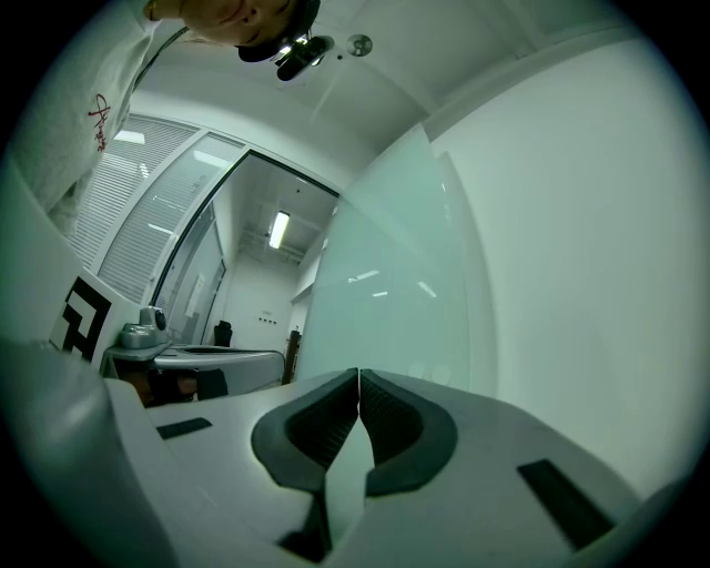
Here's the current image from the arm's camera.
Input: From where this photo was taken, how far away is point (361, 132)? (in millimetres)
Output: 1755
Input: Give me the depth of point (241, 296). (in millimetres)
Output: 3501
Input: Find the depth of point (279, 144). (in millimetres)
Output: 1063
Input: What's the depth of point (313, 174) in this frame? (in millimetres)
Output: 1171
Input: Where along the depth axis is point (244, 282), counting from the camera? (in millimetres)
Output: 3606
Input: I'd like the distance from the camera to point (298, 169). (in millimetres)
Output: 1112
